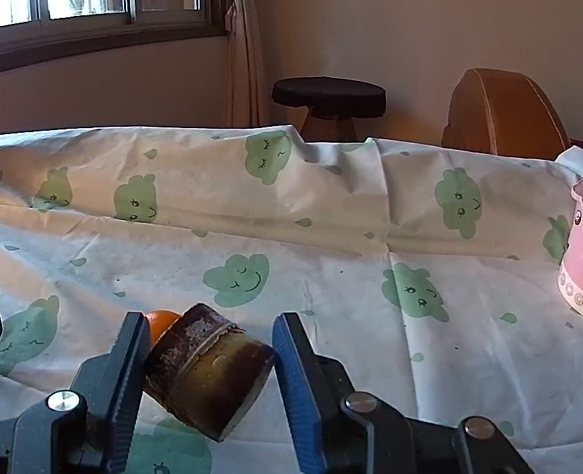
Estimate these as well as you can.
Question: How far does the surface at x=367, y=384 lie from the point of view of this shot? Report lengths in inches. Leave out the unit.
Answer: 8.0

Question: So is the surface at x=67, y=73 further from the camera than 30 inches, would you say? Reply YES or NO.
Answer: YES

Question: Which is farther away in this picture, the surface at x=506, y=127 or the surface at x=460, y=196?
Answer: surface at x=506, y=127

